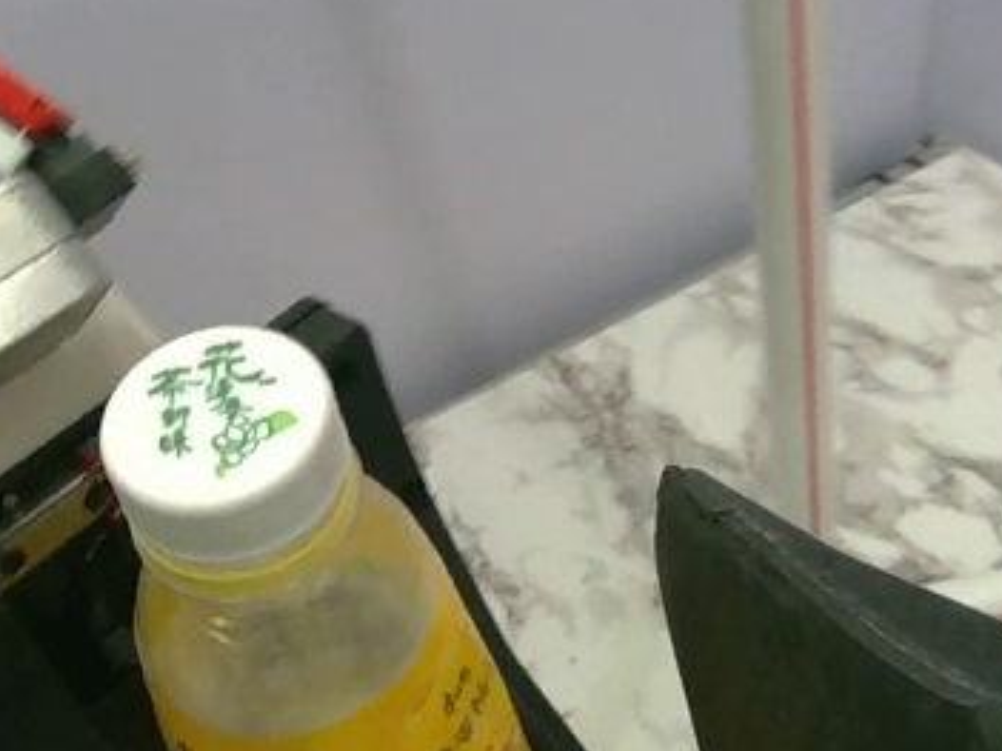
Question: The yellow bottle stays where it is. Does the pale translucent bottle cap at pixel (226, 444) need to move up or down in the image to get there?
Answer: down

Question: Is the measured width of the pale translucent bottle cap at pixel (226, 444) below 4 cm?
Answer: yep

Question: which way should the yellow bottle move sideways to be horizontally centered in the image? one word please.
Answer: right

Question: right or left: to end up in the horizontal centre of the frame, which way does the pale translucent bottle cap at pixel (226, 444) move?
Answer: right

